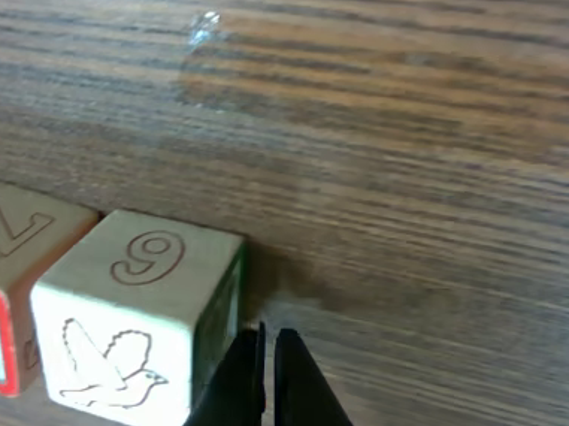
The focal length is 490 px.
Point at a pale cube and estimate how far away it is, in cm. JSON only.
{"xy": [132, 317], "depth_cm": 8.1}
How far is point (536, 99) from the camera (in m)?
0.08
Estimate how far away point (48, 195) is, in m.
0.11
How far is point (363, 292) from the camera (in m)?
0.10
